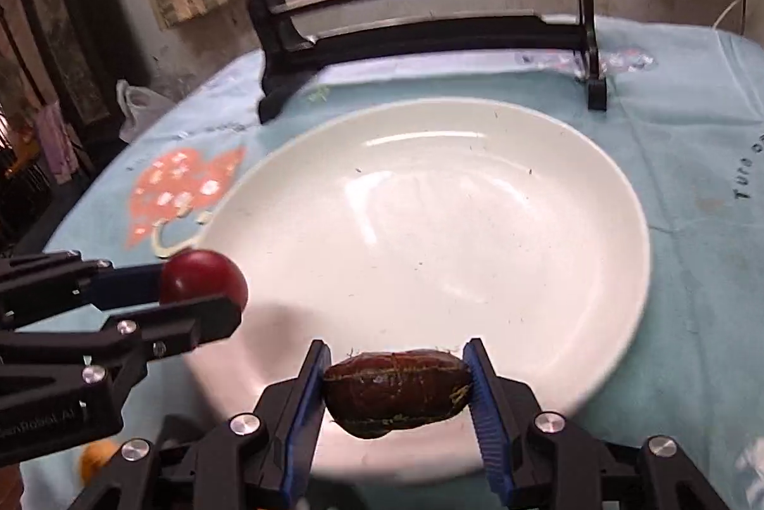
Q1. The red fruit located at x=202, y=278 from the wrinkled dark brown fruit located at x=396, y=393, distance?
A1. 95 millimetres

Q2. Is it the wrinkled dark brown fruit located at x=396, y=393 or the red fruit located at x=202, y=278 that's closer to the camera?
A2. the wrinkled dark brown fruit

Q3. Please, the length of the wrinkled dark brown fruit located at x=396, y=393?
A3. 40 millimetres

